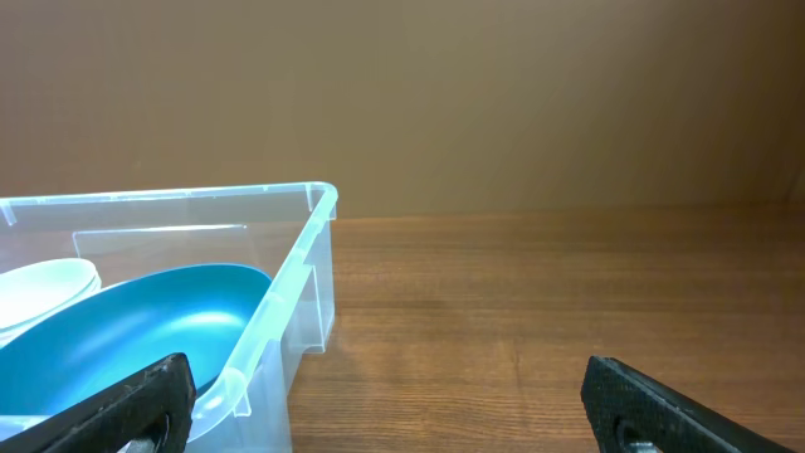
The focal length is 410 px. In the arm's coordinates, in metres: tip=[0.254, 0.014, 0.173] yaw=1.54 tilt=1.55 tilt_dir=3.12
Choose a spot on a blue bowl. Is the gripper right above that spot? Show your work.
Blue bowl: at (180, 310)
Going straight down, the gripper lands: below the picture
Gap right in the picture: about -0.213 m
Gap up in the picture: about 0.232 m
Picture right, in the arm's axes = (cos(yaw), sin(yaw)) = (cos(1.54), sin(1.54)) = (0.031, 1.000)
Picture up, in the arm's axes = (-sin(yaw), cos(yaw)) = (-1.000, 0.031)
Move = gap right * picture right + gap up * picture up = -0.213 * (0.031, 1.000) + 0.232 * (-1.000, 0.031) = (-0.239, -0.206) m
New position = tip + move = (0.254, 0.014) + (-0.239, -0.206) = (0.015, -0.192) m
Distance to move = sqrt((-0.239)^2 + (-0.206)^2) = 0.316 m
Lined up (within 0.02 m)? 0.316 >= 0.02, so no
